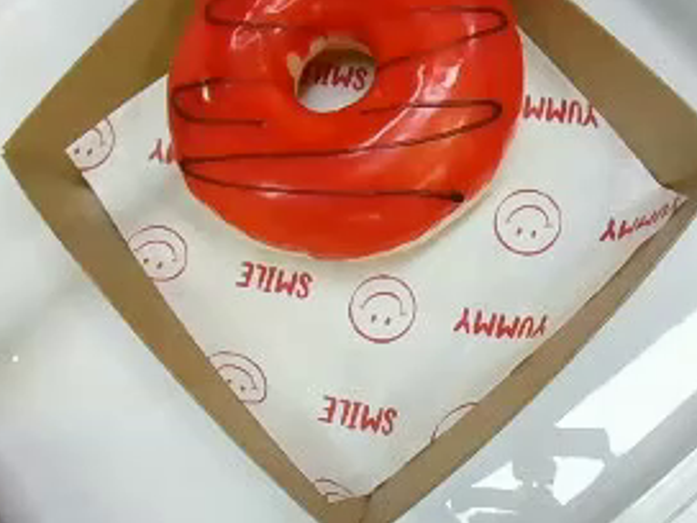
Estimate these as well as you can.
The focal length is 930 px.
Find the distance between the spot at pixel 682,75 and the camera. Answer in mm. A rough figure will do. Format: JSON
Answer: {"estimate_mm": 238}
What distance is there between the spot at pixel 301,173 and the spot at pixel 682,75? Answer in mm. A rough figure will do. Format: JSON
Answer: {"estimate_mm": 108}
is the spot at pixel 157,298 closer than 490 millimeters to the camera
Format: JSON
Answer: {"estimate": true}
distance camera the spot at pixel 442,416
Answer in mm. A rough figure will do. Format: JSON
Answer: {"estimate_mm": 236}
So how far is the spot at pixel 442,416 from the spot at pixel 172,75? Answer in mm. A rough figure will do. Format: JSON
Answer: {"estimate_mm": 113}
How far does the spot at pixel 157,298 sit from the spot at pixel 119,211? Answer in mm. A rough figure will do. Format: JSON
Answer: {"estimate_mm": 31}
